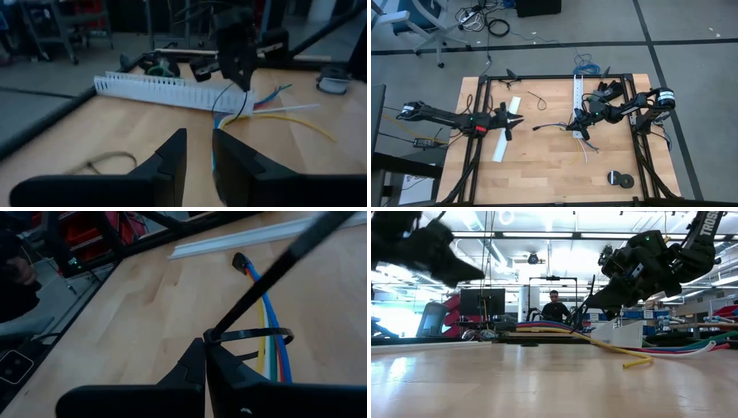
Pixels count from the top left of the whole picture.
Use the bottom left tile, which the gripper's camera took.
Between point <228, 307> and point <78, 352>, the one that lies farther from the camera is point <78, 352>.
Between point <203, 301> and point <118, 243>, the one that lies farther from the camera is point <118, 243>.
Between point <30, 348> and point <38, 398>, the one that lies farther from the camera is point <30, 348>.
